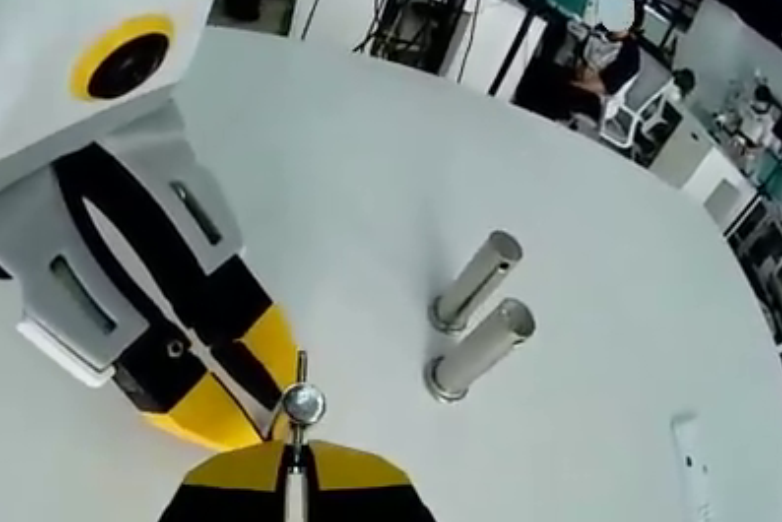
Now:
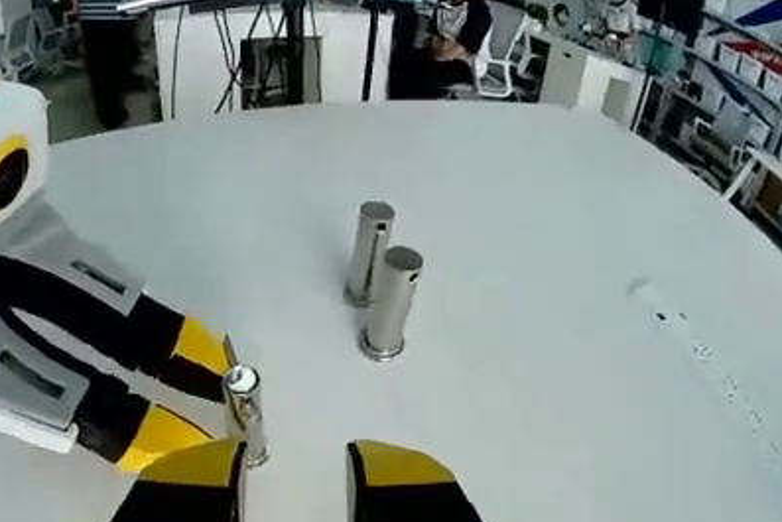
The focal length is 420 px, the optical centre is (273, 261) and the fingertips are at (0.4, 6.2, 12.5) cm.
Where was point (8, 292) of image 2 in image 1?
[89, 183]
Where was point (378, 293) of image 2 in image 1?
[471, 333]
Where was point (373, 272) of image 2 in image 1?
[472, 305]
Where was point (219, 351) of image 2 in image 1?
[292, 359]
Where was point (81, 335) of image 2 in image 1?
[152, 270]
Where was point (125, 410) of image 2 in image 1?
[176, 370]
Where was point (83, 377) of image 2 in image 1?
[143, 317]
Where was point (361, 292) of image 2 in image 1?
[448, 316]
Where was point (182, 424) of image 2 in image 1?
[232, 405]
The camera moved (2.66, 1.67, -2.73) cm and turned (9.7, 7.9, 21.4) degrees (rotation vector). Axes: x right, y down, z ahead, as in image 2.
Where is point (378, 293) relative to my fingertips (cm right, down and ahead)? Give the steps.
Same point in image 1: (471, 333)
Lens distortion: too large to triangulate
Depth by eye ≈ 20.5 cm
Right of the camera ≈ 5.3 cm
Down from the camera ≈ 1.6 cm
From the fingertips = (right, down, depth) − fingertips = (5.3, 1.6, 20.5) − (0.4, 6.2, 12.5) = (4.9, -4.6, 8.0) cm
Is that point where the fingertips would close? no
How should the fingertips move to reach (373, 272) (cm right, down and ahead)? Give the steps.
Same point in image 1: (472, 305)
Lens distortion: too large to triangulate
Depth by eye ≈ 24.2 cm
Right of the camera ≈ 5.9 cm
Down from the camera ≈ 0.7 cm
From the fingertips = (right, down, depth) − fingertips = (5.9, 0.7, 24.2) − (0.4, 6.2, 12.5) = (5.5, -5.5, 11.7) cm
Is that point where the fingertips would close? no
